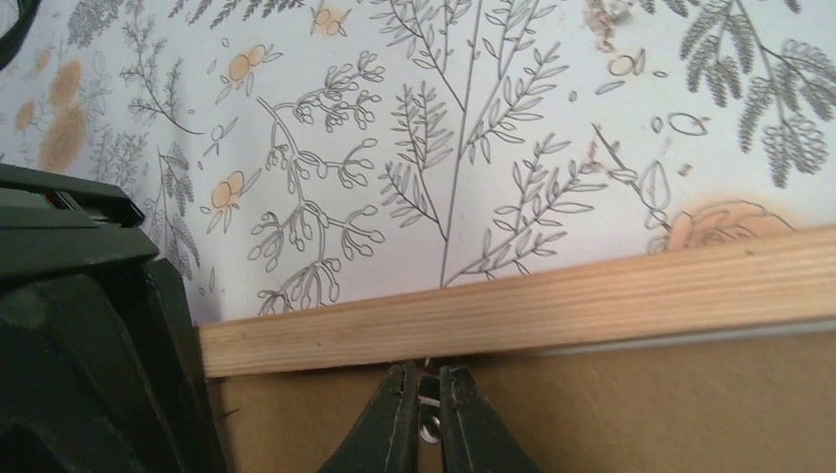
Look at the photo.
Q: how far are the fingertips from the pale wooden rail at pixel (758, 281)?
6.7 cm

